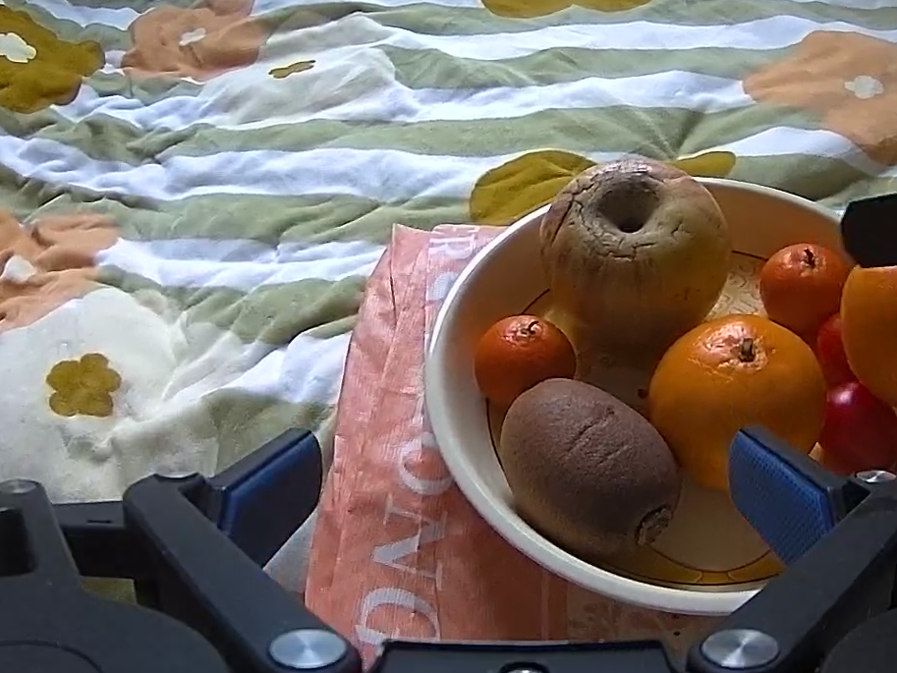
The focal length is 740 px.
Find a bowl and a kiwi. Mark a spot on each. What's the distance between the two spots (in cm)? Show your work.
Bowl: at (711, 558), depth ≈ 22.2 cm
Kiwi: at (590, 474), depth ≈ 21.4 cm
Difference across the image ≈ 5.3 cm
Depth difference = 22.2 - 21.4 = 0.8 cm
Straight-line distance = √(difference across the image² + depth difference²) = √(5.3² + 0.8²) = 5.4 cm
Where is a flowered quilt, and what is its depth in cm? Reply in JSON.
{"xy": [99, 203], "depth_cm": 75.8}
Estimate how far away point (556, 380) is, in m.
0.248
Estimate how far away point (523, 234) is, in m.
0.306
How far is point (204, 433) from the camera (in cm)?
50.4
